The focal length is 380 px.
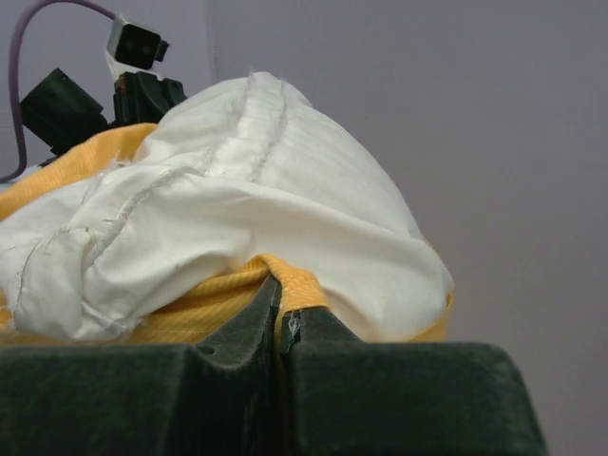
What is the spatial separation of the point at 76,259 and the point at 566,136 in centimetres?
51.5

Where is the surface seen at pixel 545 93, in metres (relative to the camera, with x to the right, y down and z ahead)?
(0.289, -0.164, 0.445)

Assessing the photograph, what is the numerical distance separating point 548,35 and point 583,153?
0.468 feet

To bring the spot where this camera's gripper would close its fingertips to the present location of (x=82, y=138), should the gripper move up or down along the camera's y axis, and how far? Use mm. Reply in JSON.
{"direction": "up", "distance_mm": 121}

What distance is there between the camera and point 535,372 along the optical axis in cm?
54.6

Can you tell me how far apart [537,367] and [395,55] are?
1.690 ft

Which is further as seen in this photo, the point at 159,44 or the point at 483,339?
the point at 483,339

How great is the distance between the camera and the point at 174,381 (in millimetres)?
32

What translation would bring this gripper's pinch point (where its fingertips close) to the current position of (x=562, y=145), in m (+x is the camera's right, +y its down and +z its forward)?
(0.317, -0.120, 0.297)

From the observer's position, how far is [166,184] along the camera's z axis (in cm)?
12.9

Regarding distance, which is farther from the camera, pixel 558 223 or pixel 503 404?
pixel 558 223

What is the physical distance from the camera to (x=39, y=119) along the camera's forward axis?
0.398 metres

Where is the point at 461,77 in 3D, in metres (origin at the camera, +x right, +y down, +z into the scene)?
(0.217, -0.212, 0.517)

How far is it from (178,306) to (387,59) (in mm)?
579

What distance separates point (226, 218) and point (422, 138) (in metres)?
0.523

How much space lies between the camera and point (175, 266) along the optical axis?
124mm

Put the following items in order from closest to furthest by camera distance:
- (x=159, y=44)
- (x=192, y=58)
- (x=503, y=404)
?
(x=503, y=404), (x=159, y=44), (x=192, y=58)

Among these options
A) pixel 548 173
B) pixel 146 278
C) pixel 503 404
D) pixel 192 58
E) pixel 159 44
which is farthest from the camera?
pixel 192 58

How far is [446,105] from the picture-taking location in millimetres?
546

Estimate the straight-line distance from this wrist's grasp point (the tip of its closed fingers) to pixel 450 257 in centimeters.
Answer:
52.1

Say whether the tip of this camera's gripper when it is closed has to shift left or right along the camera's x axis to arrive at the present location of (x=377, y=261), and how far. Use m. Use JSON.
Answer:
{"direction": "right", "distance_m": 0.036}

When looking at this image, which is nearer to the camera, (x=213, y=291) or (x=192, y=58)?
(x=213, y=291)

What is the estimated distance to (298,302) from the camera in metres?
0.105

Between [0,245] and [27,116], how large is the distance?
343 millimetres

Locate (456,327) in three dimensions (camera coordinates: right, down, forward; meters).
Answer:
(0.258, 0.167, 0.637)

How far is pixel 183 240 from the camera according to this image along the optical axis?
13.0cm

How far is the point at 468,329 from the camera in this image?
2.029ft
